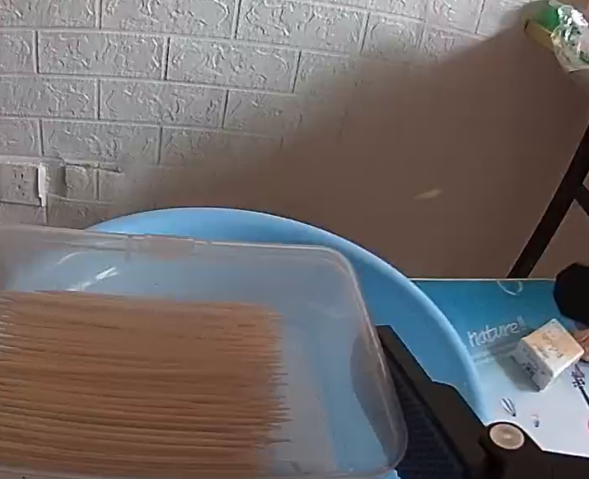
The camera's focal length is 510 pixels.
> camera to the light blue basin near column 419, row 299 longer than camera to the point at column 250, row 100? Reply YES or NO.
NO.
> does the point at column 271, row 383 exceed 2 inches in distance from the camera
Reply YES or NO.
YES.
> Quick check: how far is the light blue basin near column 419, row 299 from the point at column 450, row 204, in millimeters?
736
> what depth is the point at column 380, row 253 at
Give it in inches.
40.7
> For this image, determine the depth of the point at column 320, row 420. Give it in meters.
0.101
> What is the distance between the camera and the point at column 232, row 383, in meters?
0.105
